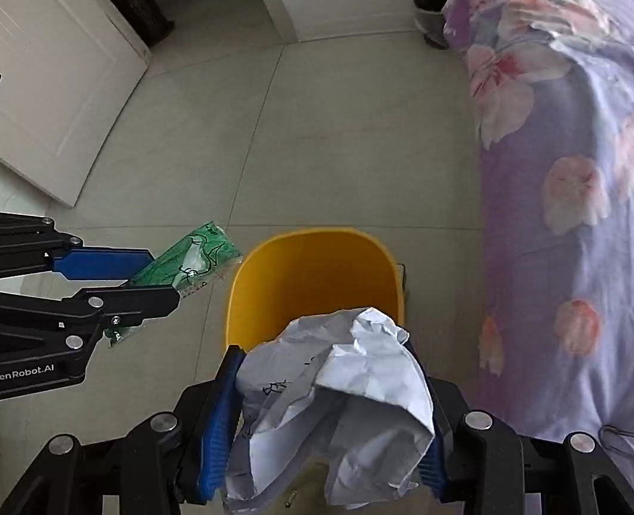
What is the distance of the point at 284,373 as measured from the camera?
0.315 ft

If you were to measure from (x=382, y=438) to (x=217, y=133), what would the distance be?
118.6 cm

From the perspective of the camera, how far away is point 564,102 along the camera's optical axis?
287 millimetres

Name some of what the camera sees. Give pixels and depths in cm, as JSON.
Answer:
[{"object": "yellow bin", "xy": [312, 279], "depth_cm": 55.4}]

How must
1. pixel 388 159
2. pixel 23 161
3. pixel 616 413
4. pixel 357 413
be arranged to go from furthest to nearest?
pixel 23 161 → pixel 388 159 → pixel 616 413 → pixel 357 413

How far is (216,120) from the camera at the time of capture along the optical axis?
1150 millimetres

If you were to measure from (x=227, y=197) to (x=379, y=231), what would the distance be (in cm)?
44.5

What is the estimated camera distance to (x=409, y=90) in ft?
3.18

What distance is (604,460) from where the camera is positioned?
0.05 m

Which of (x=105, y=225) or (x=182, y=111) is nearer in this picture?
(x=105, y=225)

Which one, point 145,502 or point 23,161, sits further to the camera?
point 23,161

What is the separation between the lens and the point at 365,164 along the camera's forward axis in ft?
2.99

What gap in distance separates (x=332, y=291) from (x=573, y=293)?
39.0 centimetres

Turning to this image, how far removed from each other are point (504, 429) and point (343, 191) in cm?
85.4

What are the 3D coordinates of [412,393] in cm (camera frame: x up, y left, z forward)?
(-3.2, -2.2, 7.8)

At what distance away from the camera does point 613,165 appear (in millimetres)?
243

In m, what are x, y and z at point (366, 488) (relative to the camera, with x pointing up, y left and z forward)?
(-0.061, -0.013, 0.082)

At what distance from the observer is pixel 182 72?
4.489ft
